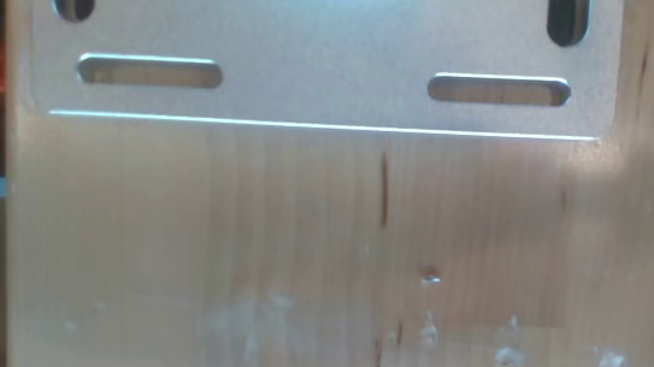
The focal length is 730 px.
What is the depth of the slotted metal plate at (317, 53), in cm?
15.7
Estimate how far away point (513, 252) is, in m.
0.169
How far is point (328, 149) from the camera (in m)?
0.165
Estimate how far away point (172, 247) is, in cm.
16.9
